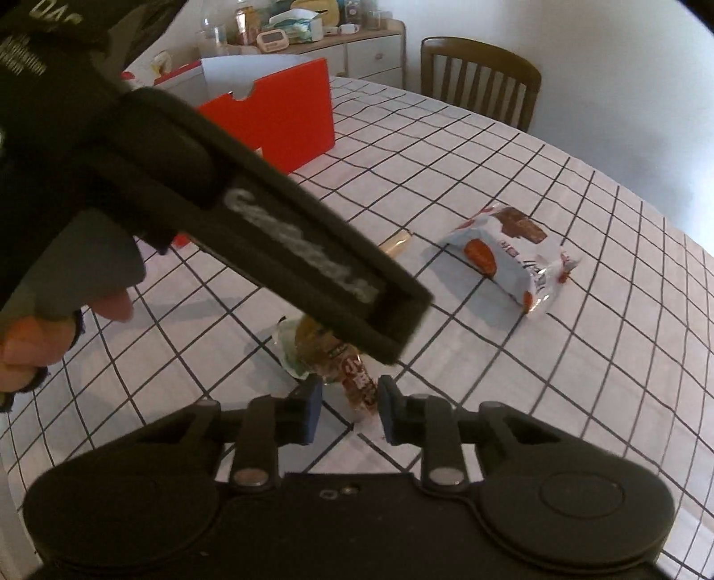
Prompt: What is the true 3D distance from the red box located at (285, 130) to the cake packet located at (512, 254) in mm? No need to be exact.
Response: 224 mm

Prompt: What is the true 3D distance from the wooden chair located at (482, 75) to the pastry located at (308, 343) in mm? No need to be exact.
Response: 1042 mm

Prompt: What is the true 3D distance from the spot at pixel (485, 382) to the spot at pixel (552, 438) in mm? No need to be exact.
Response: 114 mm

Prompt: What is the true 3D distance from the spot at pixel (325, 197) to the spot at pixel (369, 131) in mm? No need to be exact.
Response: 141 mm

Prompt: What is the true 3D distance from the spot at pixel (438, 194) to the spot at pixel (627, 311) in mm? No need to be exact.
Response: 193 mm

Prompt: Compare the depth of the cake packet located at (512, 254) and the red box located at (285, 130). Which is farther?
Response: the red box

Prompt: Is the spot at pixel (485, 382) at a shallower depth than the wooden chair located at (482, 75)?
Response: yes

